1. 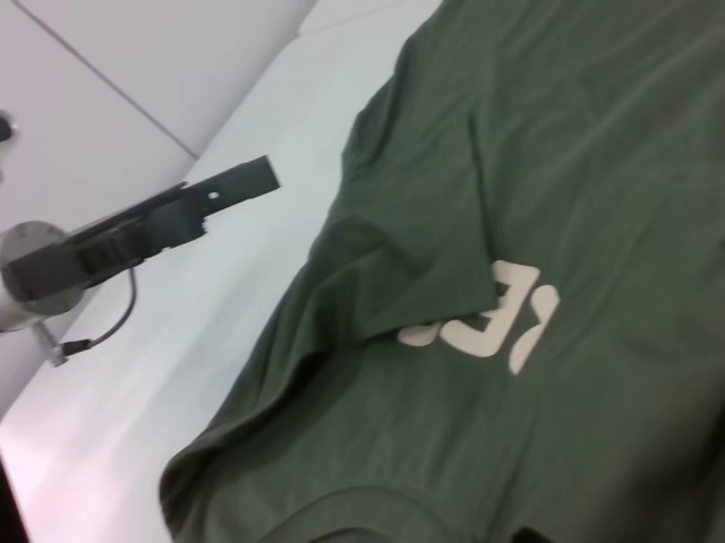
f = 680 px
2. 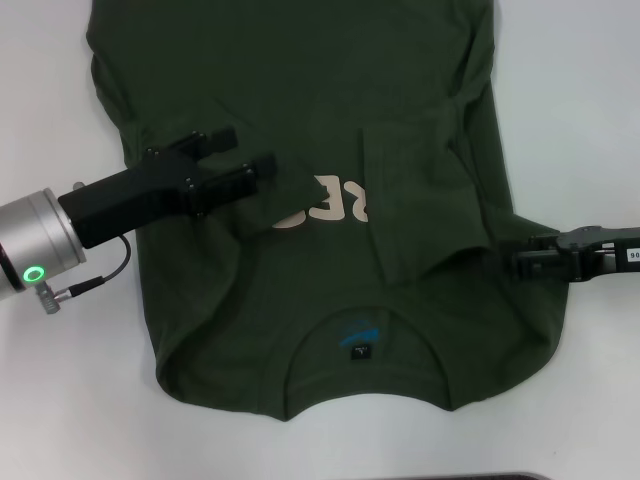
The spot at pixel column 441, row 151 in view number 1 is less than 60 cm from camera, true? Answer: yes
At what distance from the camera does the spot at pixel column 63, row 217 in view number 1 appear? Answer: It's about 81.8 cm away.
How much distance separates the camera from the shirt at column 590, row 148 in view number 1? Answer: Estimated at 36.4 cm.
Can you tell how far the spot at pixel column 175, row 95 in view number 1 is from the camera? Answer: Its depth is about 86.3 cm.
